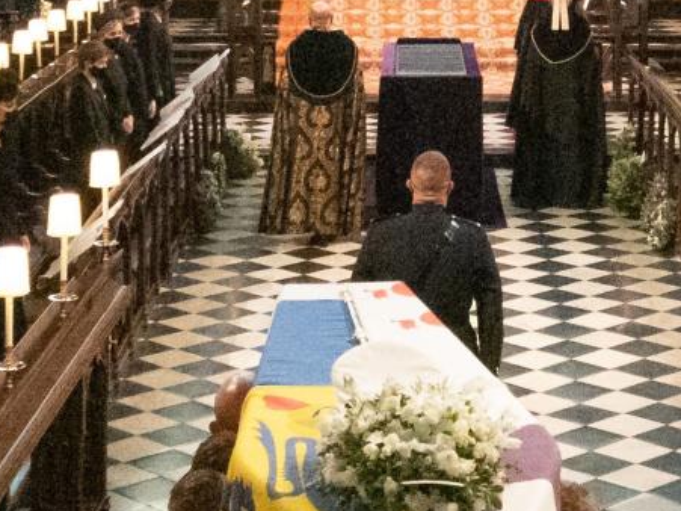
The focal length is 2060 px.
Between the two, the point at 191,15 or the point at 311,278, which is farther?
the point at 191,15

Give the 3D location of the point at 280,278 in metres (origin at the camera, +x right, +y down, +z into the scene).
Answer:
(-0.40, 0.16, 13.83)

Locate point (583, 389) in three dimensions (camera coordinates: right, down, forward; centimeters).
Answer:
(132, 72, 1110)

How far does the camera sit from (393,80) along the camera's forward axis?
14.7 meters

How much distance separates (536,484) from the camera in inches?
191

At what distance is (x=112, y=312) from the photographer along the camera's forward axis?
8827 millimetres

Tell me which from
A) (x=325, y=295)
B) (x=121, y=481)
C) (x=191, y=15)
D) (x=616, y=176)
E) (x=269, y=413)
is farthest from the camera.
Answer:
(x=191, y=15)

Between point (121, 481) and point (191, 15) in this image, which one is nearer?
point (121, 481)

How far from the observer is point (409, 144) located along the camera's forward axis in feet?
48.2

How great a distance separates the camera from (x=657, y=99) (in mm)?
16392

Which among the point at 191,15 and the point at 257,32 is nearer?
the point at 257,32

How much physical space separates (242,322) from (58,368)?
4931 mm

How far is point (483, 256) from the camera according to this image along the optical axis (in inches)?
311

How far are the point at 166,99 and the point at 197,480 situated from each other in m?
12.5

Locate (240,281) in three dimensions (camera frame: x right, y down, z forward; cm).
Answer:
(-66, 18, 1376)

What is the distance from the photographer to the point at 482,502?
15.0ft

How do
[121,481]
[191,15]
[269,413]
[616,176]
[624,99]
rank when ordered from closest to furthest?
1. [269,413]
2. [121,481]
3. [616,176]
4. [624,99]
5. [191,15]

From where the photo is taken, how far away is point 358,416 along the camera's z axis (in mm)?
4562

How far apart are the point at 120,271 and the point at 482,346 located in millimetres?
2664

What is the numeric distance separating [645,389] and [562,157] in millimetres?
5577

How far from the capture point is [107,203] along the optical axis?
10194mm

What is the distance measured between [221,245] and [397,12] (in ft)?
32.9

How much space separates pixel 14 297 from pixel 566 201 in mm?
8584
